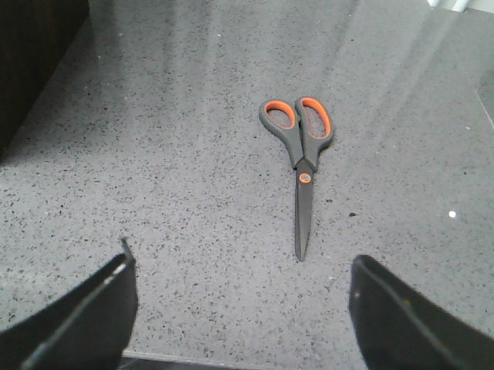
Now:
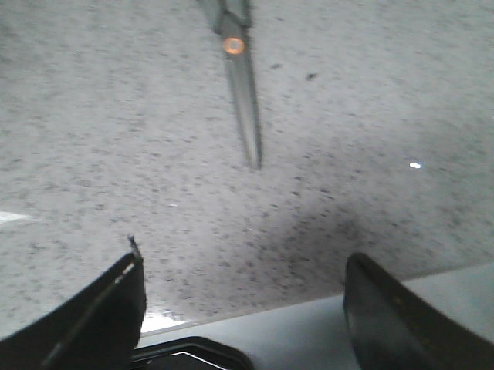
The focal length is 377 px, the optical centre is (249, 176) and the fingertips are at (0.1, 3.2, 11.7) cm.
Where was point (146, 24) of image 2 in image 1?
[248, 149]
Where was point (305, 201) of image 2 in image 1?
[332, 296]
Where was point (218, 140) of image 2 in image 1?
[276, 232]
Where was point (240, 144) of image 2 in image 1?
[292, 240]
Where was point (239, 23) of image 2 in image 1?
[312, 168]
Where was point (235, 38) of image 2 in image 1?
[307, 174]
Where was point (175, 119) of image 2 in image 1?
[250, 209]
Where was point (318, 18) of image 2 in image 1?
[362, 183]
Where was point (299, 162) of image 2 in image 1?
[333, 266]
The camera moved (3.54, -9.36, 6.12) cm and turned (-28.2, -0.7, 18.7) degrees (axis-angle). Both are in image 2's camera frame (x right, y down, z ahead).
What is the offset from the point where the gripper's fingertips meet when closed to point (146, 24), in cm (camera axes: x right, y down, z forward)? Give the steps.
Match in image 1: (248, 149)
Lens distortion: small
With the camera's turn undone = (248, 149) rotated by (28.2, 0.7, -18.7) degrees = (208, -57)
Disparity in y = -57 - 24 = -81 px
Pixels from centre = -57 - 176 = -233 px
Depth = (focal length · move down - pixels from centre · move ahead) / disparity = (377 · (-9.36) - (-233) · 6.12) / (-81) = (-3528.72 - (-1425.96)) / (-81) = -2102.76 / (-81) = 26.0 cm
Right of the camera = (x - centre x) · depth / focal length = (146 - 249) · 26.0 / 377 = -7.1 cm
Down from the camera = (y - centre y) · depth / focal length = (24 - 176) · 26.0 / 377 = -10.5 cm
From the fingertips = (right, down, depth) - fingertips = (-7.1, -10.5, 26.0) - (0.1, 3.2, 11.7) = (-7.2, -13.7, 14.3) cm
Would closing now pinch that exact spot? no
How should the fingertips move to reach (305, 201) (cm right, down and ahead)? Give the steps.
Match in image 1: (332, 296)
Lens distortion: small
With the camera's turn undone = (332, 296) rotated by (28.2, 0.7, -18.7) degrees = (339, 76)
Disparity in y = 76 - 201 = -125 px
Pixels from centre = 76 - 176 = -100 px
Depth = (focal length · move down - pixels from centre · move ahead) / disparity = (377 · (-9.36) - (-100) · 6.12) / (-125) = (-3528.72 - (-612)) / (-125) = -2916.72 / (-125) = 23.3 cm
Right of the camera = (x - centre x) · depth / focal length = (305 - 249) · 23.3 / 377 = 3.5 cm
Down from the camera = (y - centre y) · depth / focal length = (201 - 176) · 23.3 / 377 = 1.5 cm
From the fingertips = (right, down, depth) - fingertips = (3.5, 1.5, 23.3) - (0.1, 3.2, 11.7) = (3.4, -1.7, 11.6) cm
Would closing now pinch that exact spot? no
